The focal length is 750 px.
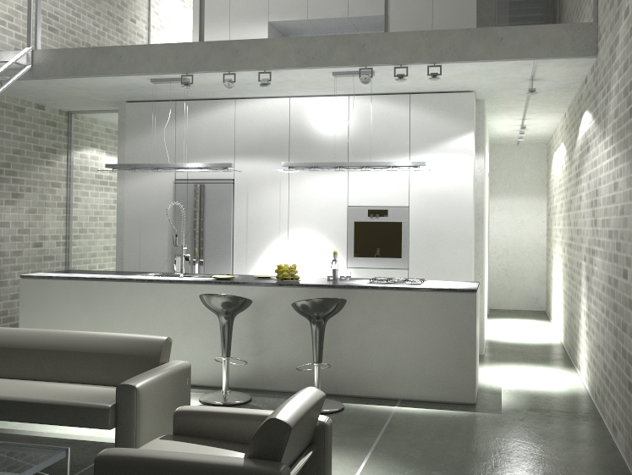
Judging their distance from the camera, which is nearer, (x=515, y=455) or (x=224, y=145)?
(x=515, y=455)

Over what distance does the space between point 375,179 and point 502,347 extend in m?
2.79

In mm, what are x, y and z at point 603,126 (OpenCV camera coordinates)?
(2341, -903, 6081)

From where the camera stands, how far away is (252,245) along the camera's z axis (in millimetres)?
8820

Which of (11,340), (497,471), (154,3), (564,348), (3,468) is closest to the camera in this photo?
(3,468)

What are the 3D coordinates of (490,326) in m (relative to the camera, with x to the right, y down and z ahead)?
(2.63, 1.34, 11.37)

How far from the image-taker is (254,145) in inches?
347

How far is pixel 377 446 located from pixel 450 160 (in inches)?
157

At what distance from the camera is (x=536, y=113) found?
9.86 m

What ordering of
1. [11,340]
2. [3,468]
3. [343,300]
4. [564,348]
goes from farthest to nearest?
[564,348], [343,300], [11,340], [3,468]

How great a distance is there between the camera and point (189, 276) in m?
7.82

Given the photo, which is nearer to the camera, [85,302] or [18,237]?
[85,302]

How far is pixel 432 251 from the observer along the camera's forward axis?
8.32 meters

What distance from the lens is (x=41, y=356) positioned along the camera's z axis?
213 inches

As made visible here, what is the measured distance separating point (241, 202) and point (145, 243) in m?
1.32

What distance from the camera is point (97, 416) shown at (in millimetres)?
4550

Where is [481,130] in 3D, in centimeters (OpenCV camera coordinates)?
(195, -126, 881)

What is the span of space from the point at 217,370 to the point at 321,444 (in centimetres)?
329

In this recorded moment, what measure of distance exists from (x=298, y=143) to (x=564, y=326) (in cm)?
416

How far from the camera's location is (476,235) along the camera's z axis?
8.84 metres

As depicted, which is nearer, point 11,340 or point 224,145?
point 11,340

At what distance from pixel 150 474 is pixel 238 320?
12.3ft

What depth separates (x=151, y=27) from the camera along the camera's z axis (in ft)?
40.5
